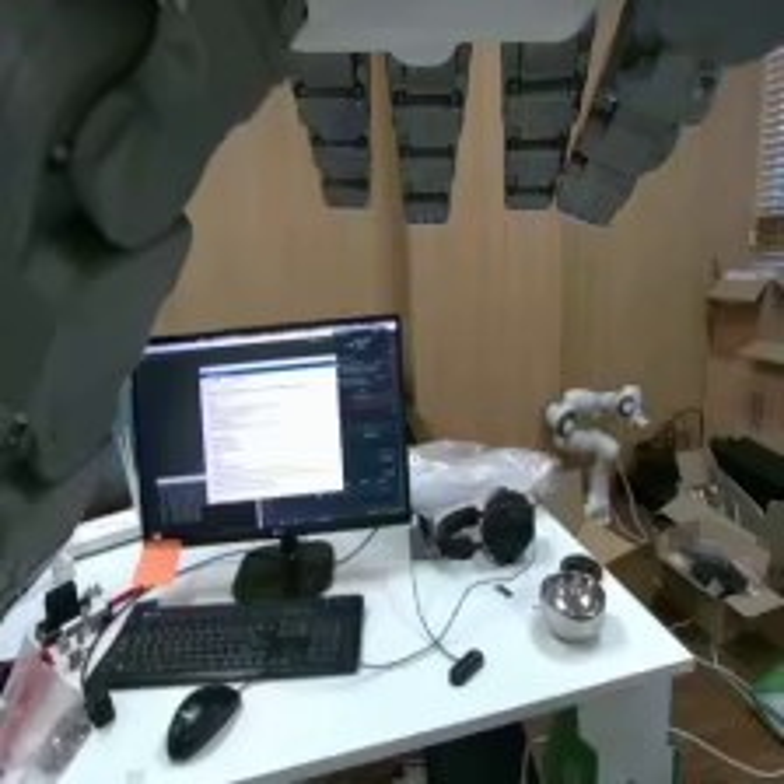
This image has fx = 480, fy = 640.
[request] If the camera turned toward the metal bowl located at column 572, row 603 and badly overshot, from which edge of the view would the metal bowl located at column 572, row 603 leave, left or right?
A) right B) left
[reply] B)
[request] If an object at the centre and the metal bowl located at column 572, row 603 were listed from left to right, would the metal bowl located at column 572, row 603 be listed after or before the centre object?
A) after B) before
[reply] A)
